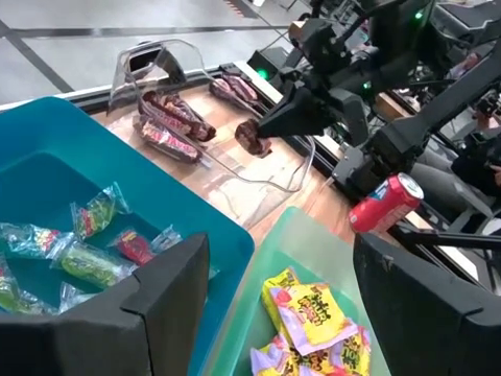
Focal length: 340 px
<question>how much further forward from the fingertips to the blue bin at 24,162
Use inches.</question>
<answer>9.1</answer>
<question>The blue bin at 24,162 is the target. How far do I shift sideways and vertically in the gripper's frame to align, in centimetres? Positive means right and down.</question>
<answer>(-24.3, 3.3)</answer>
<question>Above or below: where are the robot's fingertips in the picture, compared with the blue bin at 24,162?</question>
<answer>below</answer>
